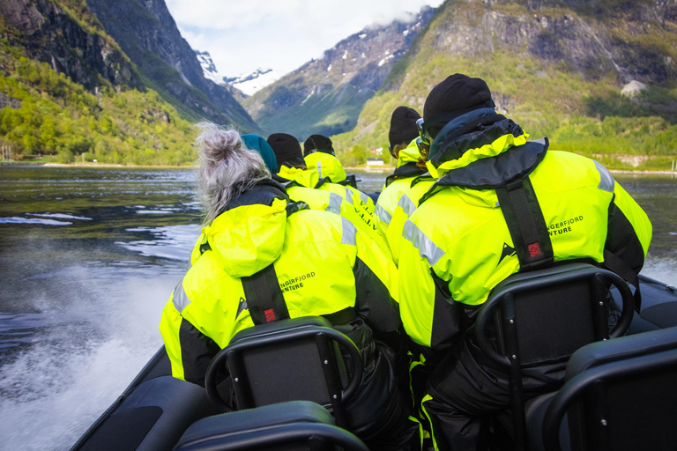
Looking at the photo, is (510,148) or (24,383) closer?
(510,148)

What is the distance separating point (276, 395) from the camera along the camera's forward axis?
136cm

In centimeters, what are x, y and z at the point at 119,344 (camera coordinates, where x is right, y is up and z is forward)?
(-157, -85, 287)

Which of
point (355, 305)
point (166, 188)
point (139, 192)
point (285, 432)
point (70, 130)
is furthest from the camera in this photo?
point (70, 130)

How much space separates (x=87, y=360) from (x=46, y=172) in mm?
21015

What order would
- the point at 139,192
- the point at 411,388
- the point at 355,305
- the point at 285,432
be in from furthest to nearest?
the point at 139,192, the point at 411,388, the point at 355,305, the point at 285,432

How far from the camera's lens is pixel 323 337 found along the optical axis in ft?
4.09

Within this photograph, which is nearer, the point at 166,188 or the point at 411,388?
the point at 411,388

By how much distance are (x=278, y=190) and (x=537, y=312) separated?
1080 millimetres

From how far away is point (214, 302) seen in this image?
151 cm

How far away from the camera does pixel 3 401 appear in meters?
2.09

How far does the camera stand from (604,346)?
80 cm

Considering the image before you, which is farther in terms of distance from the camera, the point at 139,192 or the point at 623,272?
the point at 139,192

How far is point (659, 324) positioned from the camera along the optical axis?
231 centimetres

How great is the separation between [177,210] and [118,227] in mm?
3001

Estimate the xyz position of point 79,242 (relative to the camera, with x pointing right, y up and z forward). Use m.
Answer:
(-3.33, -0.22, 5.16)

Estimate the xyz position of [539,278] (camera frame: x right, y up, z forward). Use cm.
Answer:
(62, -16, 123)

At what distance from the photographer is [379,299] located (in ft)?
5.65

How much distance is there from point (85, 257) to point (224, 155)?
365 centimetres

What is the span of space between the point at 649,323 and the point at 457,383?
1562mm

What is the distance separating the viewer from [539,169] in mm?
1439

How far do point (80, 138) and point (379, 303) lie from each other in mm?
64807

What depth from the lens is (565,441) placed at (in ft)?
3.22
